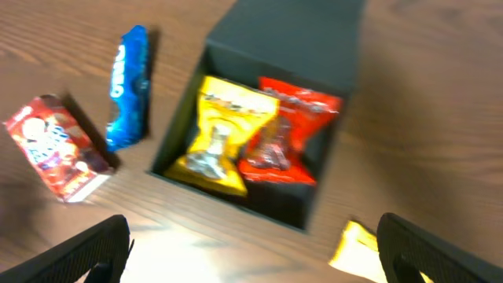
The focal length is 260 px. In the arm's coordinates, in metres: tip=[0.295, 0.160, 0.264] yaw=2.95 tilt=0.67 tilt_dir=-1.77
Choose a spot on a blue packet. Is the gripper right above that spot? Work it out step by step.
Blue packet: at (130, 83)
Spot straight below the gripper: (247, 212)
Gap right in the image ≈ -0.168 m
Gap up in the image ≈ 0.172 m
Image right, in the arm's axes = (cos(yaw), sin(yaw)) = (cos(2.95), sin(2.95)) = (-0.982, 0.190)
Image up, in the arm's axes = (-sin(yaw), cos(yaw)) = (-0.190, -0.982)
Move = gap right × image right + gap up × image up = -0.168 × (-0.982, 0.190) + 0.172 × (-0.190, -0.982) = (0.132, -0.201) m
New position = tip + move = (0.295, 0.160) + (0.132, -0.201) = (0.427, -0.041) m
Length of the move = √(0.132² + (-0.201)²) = 0.240 m
Lined up (within 0.02 m)? 0.240 ≥ 0.02, so no
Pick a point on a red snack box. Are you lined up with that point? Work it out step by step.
Red snack box: at (72, 168)
Spot straight below the gripper: (247, 212)
Gap right in the image ≈ -0.229 m
Gap up in the image ≈ 0.051 m
Image right, in the arm's axes = (cos(yaw), sin(yaw)) = (cos(2.95), sin(2.95)) = (-0.982, 0.190)
Image up, in the arm's axes = (-sin(yaw), cos(yaw)) = (-0.190, -0.982)
Move = gap right × image right + gap up × image up = -0.229 × (-0.982, 0.190) + 0.051 × (-0.190, -0.982) = (0.215, -0.094) m
New position = tip + move = (0.295, 0.160) + (0.215, -0.094) = (0.510, 0.066) m
Length of the move = √(0.215² + (-0.094)²) = 0.235 m
Lined up (within 0.02 m)? 0.235 ≥ 0.02, so no
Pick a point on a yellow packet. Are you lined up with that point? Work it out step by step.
Yellow packet: at (236, 109)
Spot straight below the gripper: (247, 212)
Gap right in the image ≈ -0.016 m
Gap up in the image ≈ 0.131 m
Image right, in the arm's axes = (cos(yaw), sin(yaw)) = (cos(2.95), sin(2.95)) = (-0.982, 0.190)
Image up, in the arm's axes = (-sin(yaw), cos(yaw)) = (-0.190, -0.982)
Move = gap right × image right + gap up × image up = -0.016 × (-0.982, 0.190) + 0.131 × (-0.190, -0.982) = (-0.009, -0.132) m
New position = tip + move = (0.295, 0.160) + (-0.009, -0.132) = (0.286, 0.028) m
Length of the move = √((-0.009)² + (-0.132)²) = 0.132 m
Lined up (within 0.02 m)? 0.132 ≥ 0.02, so no
